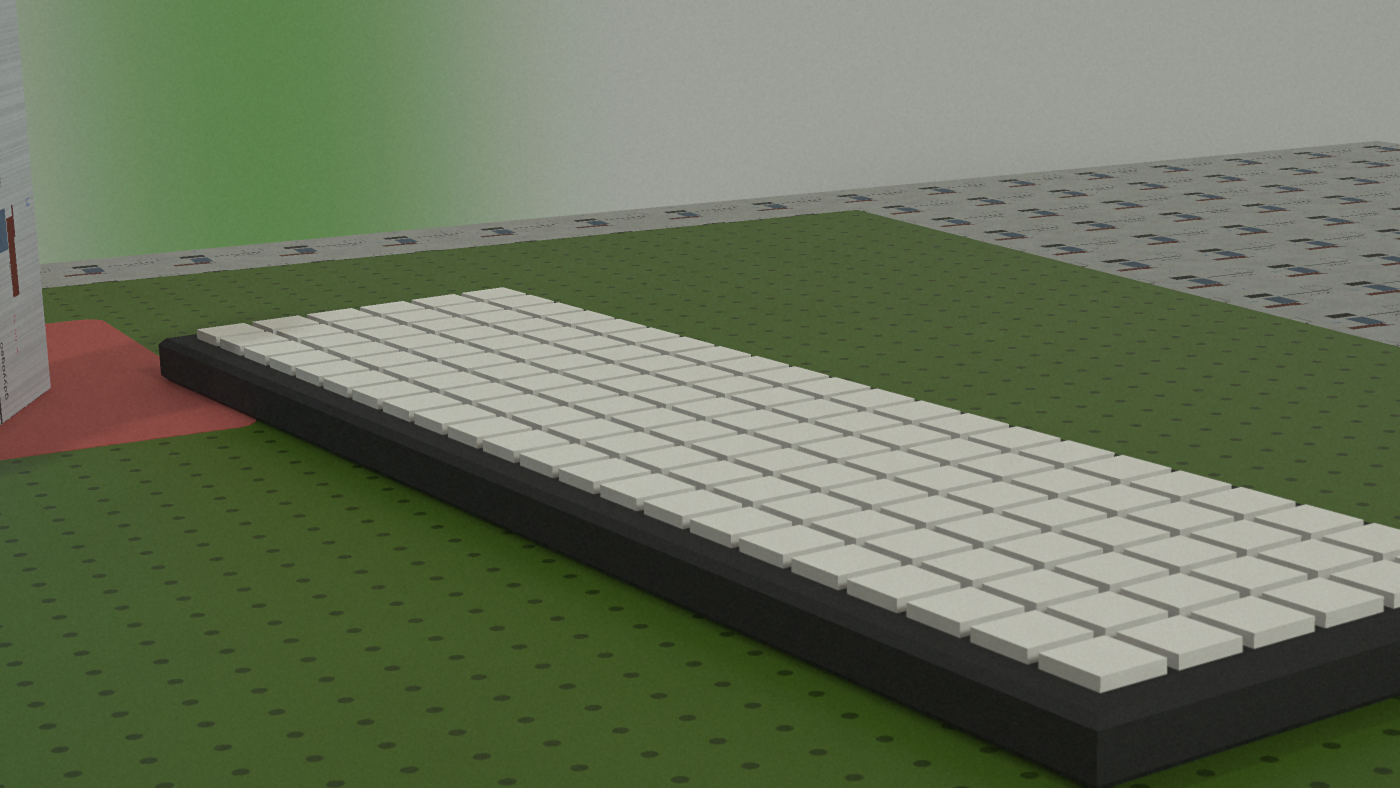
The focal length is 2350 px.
How much distance separates the camera from the keyboard near (851,523)? Answer: 0.509 m from the camera.
What's the camera depth reading for pixel (1286,531)? Answer: 0.498 m.
Check whether the distance from the camera to pixel (725,304) is below 0.52 m. Answer: no
